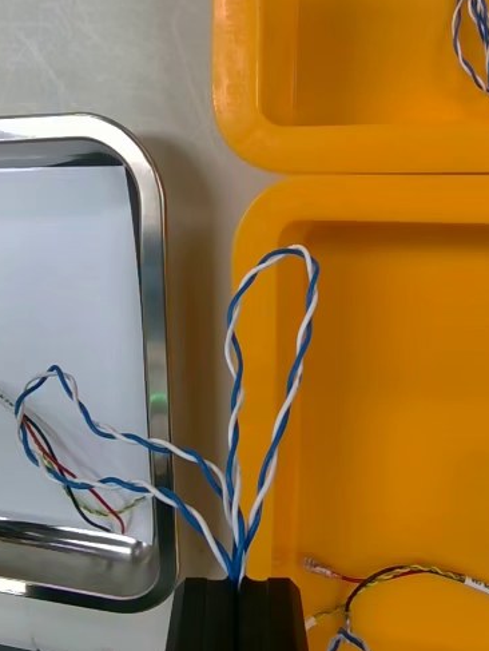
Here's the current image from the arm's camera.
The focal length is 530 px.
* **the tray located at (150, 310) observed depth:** 0.24 meters
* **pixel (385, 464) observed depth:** 0.26 meters
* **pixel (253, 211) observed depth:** 0.18 meters
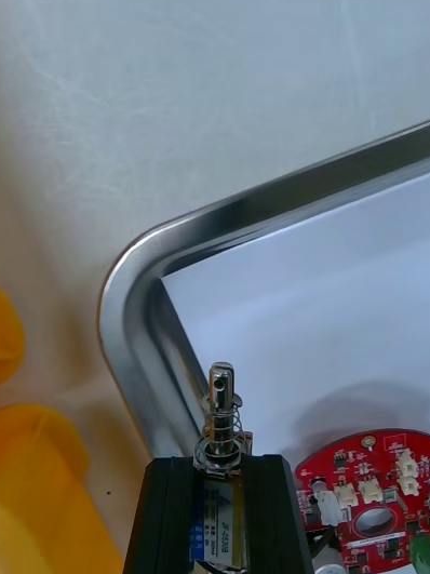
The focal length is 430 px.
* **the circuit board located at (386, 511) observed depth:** 0.20 meters
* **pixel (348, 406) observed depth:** 0.19 meters
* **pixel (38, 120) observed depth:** 0.16 meters
